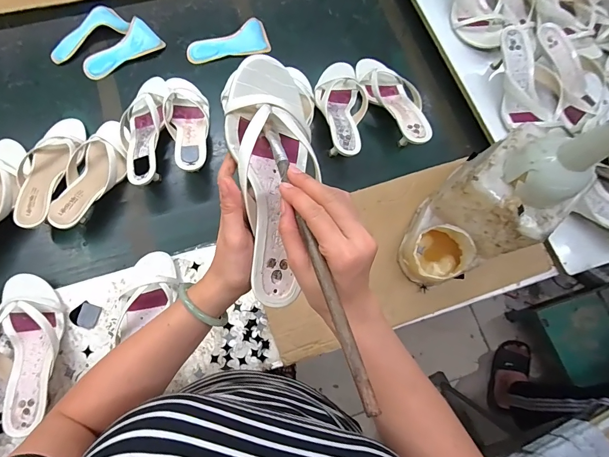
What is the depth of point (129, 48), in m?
0.743
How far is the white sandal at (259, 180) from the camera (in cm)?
34.7
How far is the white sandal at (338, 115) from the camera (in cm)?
71.2
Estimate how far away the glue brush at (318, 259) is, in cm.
28.9
